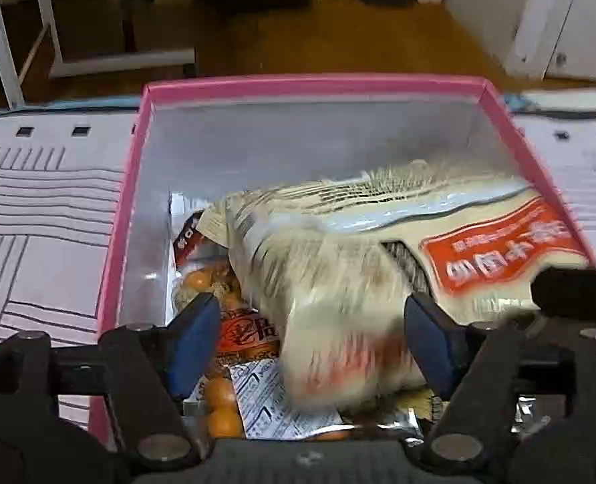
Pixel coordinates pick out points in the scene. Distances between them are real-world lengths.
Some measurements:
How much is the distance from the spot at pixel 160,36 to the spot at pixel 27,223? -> 108.8 cm
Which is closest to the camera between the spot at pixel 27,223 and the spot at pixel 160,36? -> the spot at pixel 27,223
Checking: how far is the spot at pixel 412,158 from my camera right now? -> 30.2 cm
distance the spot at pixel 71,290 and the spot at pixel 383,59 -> 114.1 cm
